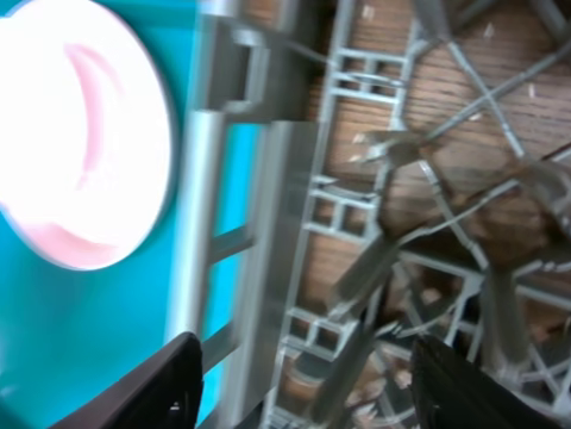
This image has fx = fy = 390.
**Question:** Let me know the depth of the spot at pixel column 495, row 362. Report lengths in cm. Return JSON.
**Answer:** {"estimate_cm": 10.7}

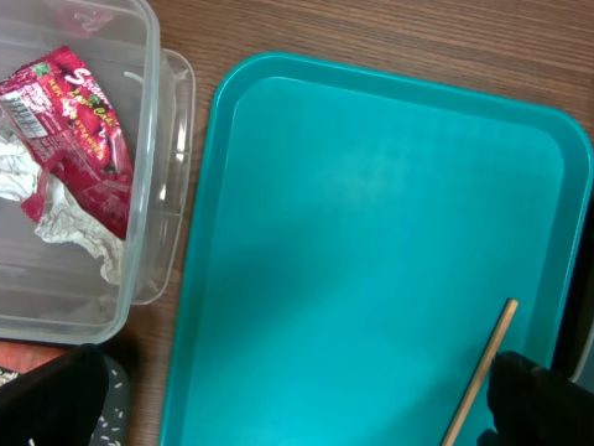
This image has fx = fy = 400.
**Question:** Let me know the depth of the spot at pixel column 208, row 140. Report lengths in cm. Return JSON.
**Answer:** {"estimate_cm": 29.7}

